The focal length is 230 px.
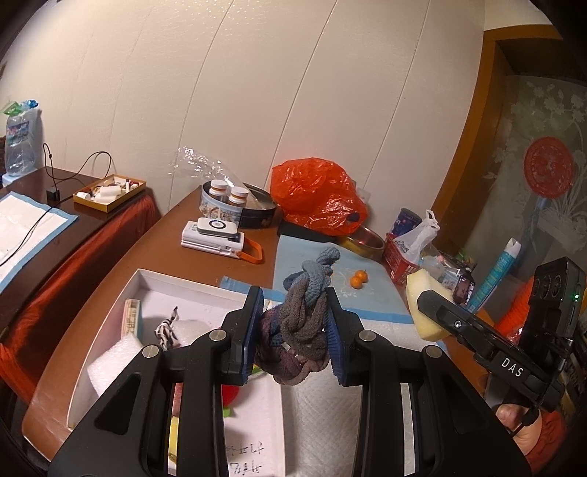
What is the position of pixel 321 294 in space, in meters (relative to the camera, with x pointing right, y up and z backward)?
(0.014, -0.024, -0.097)

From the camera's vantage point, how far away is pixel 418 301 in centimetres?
14.8

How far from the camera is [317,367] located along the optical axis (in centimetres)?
9.4

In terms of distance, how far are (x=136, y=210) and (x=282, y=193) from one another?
57.6cm

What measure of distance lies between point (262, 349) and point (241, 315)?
22mm

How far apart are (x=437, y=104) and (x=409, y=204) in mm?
509

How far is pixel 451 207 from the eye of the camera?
84.6 centimetres

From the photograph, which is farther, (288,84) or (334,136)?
(334,136)

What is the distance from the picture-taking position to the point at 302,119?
76.7 centimetres

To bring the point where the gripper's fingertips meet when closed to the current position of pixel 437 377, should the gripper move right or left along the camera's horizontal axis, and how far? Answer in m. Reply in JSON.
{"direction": "right", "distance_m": 0.047}

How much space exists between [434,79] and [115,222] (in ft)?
4.594

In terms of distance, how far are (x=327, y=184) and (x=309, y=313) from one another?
611mm

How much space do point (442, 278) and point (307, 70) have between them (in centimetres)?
96.1

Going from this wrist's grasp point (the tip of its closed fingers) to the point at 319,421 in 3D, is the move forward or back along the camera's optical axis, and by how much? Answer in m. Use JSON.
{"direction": "forward", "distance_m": 0.117}

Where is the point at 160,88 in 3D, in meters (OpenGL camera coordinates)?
(-0.528, 0.614, -0.651)

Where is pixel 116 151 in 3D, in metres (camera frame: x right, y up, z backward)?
(-0.797, 0.405, -0.749)

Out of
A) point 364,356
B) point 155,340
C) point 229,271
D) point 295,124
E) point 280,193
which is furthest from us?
point 295,124

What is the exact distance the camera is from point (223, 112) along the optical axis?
0.736 meters

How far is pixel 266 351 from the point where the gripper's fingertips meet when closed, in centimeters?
4.1

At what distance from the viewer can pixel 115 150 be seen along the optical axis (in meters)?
0.747

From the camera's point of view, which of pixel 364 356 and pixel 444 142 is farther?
pixel 444 142

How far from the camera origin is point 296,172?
698 millimetres

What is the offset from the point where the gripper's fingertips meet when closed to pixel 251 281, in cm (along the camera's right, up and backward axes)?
(-8.5, -5.6, -35.2)

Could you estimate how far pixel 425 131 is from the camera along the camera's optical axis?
0.784 metres

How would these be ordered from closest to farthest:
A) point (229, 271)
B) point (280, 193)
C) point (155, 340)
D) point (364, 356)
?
point (364, 356)
point (155, 340)
point (229, 271)
point (280, 193)

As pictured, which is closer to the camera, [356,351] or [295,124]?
[356,351]

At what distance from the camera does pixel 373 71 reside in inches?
26.33
